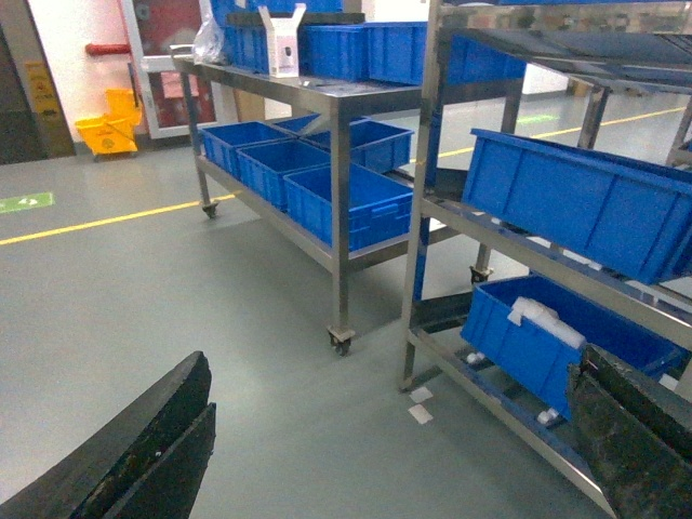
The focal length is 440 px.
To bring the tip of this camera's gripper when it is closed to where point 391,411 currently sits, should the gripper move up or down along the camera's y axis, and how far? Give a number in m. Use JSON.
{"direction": "down", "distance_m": 0.421}

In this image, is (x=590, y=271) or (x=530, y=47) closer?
(x=590, y=271)

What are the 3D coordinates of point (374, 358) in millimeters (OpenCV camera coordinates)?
(74, 318, 1573)

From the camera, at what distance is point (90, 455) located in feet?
0.230

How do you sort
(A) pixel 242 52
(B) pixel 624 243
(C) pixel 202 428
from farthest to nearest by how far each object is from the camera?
1. (A) pixel 242 52
2. (B) pixel 624 243
3. (C) pixel 202 428

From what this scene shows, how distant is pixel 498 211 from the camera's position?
3.154 ft

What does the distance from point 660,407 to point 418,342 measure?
1.205 m

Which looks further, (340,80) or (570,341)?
(340,80)

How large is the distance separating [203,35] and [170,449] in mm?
2240

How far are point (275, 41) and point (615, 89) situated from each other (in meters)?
1.126

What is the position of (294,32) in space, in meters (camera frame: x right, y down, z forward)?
(-0.218, -0.876, 1.594)

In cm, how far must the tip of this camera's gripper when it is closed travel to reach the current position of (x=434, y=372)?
147.6

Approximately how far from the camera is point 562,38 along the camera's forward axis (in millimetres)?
794

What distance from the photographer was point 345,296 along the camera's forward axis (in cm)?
146.9

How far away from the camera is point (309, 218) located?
1554 mm

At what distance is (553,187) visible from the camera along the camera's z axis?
2.785ft

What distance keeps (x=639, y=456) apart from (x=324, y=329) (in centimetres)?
165.8

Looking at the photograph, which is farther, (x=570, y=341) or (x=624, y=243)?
(x=570, y=341)

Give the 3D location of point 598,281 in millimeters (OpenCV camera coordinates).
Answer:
(421, 19, 746)

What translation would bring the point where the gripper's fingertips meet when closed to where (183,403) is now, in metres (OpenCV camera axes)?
(-0.042, 0.004, -0.015)

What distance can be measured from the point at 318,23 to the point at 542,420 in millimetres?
1592

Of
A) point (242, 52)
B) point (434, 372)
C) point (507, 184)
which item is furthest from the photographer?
point (242, 52)

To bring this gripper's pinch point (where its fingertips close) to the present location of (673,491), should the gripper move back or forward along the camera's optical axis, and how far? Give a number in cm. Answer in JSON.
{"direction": "back", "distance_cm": 3.0}

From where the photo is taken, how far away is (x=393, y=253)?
4.963 feet

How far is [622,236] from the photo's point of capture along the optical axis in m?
0.753

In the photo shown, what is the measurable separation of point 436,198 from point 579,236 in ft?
1.143

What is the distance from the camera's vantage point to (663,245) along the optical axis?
705 millimetres
